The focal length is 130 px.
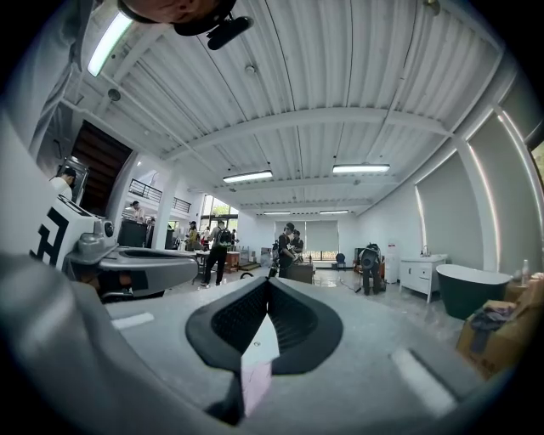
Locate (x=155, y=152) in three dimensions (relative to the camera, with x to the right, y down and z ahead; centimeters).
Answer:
(-245.4, -135.8, 206.7)

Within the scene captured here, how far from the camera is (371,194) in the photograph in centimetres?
375.4

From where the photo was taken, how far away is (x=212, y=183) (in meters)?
3.746

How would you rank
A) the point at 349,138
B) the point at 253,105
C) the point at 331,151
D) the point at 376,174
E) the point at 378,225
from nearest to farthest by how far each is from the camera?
the point at 253,105 → the point at 349,138 → the point at 331,151 → the point at 376,174 → the point at 378,225

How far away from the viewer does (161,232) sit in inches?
86.52

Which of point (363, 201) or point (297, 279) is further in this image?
point (363, 201)

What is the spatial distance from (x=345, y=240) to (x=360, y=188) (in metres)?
2.360

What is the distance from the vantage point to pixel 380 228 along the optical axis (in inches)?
141.80

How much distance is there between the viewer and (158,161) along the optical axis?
7.356ft

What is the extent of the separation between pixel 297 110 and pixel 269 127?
486mm

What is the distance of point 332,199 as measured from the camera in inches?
175.98

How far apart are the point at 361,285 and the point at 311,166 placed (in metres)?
3.474

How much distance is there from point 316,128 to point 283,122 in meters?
0.630

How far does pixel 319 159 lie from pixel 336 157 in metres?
0.352

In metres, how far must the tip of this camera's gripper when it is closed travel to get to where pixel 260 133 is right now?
2.316

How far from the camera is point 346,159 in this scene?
7.657ft

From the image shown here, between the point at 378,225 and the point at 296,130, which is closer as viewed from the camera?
the point at 296,130

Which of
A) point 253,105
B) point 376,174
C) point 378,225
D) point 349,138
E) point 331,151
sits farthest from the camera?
point 378,225

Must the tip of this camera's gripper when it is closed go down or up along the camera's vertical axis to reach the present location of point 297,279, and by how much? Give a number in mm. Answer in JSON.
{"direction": "down", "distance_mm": 1239}

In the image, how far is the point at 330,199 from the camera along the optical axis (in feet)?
14.713

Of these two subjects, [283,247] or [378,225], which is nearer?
[283,247]

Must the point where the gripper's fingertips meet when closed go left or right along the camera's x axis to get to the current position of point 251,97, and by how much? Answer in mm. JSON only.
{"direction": "left", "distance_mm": 232}

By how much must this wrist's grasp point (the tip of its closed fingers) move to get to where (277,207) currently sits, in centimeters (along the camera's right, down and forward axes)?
(31.6, -34.9, 490.3)

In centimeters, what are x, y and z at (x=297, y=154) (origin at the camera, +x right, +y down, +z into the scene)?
(56.2, -121.4, 238.0)

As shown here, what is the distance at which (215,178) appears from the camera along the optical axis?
3.437m

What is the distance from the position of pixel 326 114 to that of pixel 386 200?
375.3 cm

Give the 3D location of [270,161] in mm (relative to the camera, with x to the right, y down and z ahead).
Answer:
(24, -1167, 2681)
